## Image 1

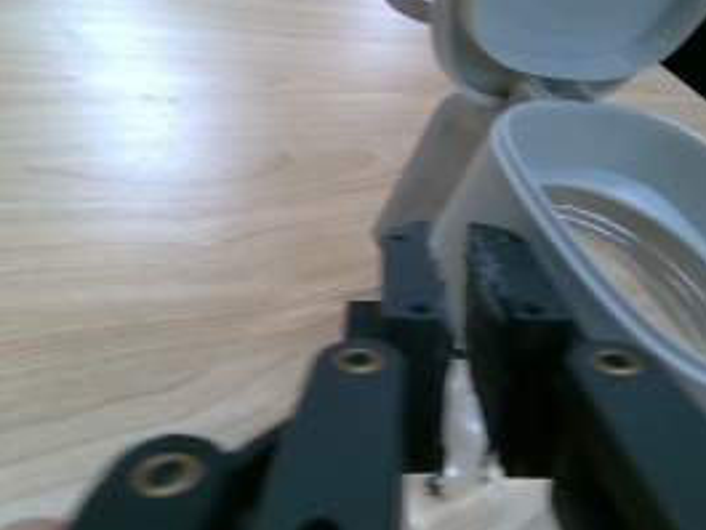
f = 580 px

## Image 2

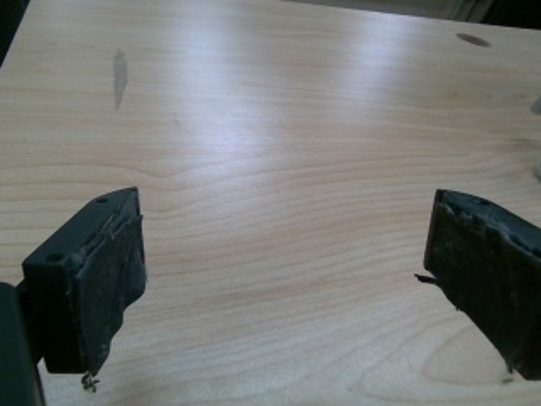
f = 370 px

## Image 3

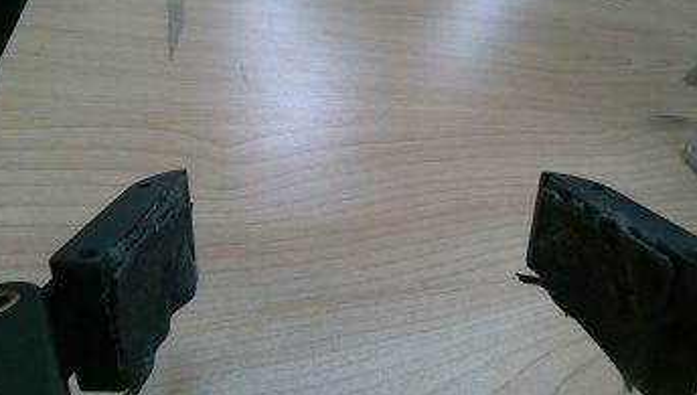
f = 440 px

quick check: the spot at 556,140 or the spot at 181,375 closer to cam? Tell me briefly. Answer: The spot at 181,375 is closest.
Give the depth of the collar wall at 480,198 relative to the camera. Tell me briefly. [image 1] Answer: It's 110 millimeters away.
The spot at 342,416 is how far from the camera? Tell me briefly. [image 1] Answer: Roughly 64 millimeters.
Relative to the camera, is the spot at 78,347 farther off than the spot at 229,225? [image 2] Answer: No.
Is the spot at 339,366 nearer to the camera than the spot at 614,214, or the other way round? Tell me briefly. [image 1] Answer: Closer: the spot at 339,366
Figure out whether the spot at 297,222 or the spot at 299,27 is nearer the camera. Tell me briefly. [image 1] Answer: The spot at 297,222 is the nearer one.
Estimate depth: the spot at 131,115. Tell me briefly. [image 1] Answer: About 246 millimeters from the camera.
